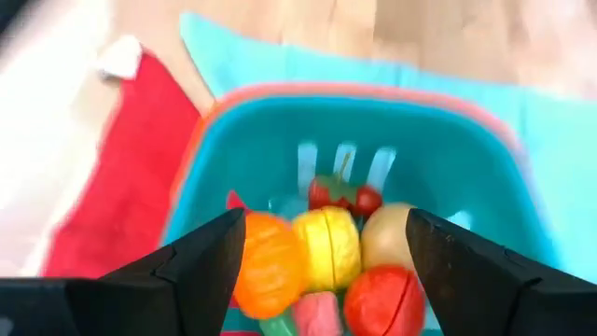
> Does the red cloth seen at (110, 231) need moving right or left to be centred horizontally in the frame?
Right.
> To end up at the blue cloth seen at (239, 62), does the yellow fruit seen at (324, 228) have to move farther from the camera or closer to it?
Farther.
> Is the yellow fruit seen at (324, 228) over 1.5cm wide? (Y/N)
Y.
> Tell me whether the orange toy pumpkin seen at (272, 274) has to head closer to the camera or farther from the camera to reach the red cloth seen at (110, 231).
Farther.
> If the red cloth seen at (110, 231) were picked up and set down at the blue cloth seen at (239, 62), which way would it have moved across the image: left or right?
Right.
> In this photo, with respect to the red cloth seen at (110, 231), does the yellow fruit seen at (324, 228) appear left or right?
Right.
